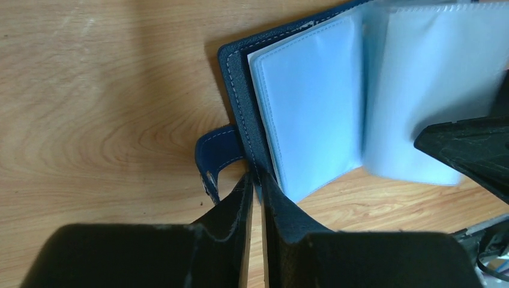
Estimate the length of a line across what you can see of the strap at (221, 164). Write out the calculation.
Actual size ≈ 2.5 cm
Opposite edges: (200, 172), (244, 156)
Apparent size = √((244 − 200)² + (172 − 156)²) = 47 px
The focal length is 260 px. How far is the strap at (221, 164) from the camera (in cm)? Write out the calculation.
Distance = focal length × actual size ÷ apparent size = 260 × 2.5 ÷ 47 = 13.8 cm
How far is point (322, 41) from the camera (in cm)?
11.5
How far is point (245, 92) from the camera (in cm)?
11.8
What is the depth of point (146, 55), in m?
0.104
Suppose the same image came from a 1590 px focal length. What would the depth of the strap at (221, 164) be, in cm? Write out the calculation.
Distance = focal length × actual size ÷ apparent size = 1590 × 2.5 ÷ 47 = 84.6 cm
